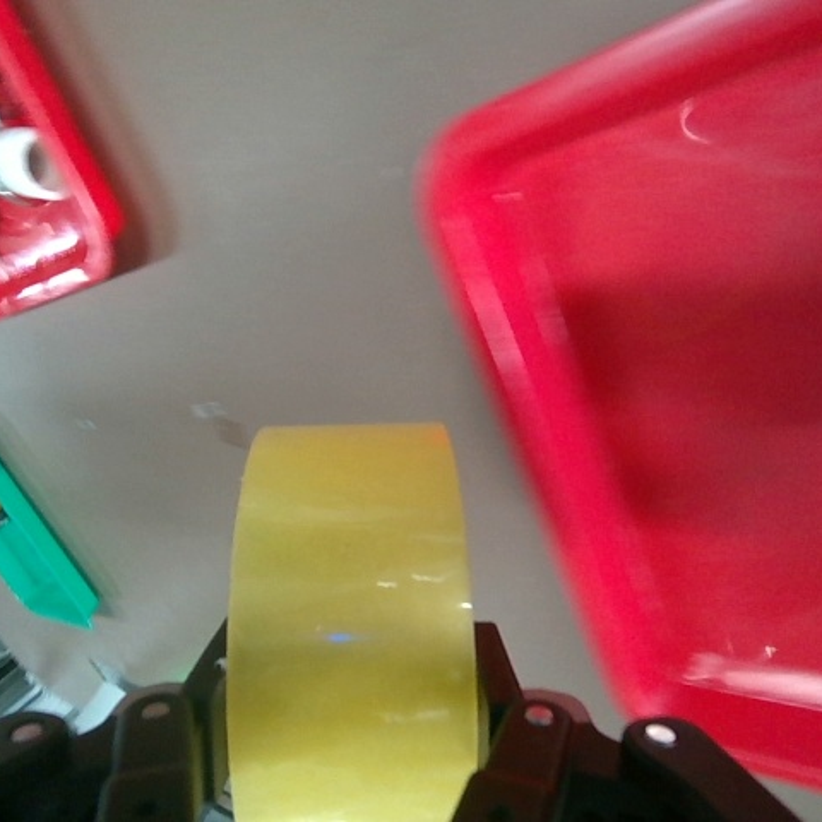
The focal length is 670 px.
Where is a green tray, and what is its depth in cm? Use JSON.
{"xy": [60, 595], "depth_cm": 96.5}
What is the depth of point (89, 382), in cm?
57.8
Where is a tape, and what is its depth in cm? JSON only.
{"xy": [350, 625], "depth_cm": 12.9}
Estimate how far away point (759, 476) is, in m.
0.273
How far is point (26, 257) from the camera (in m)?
0.520
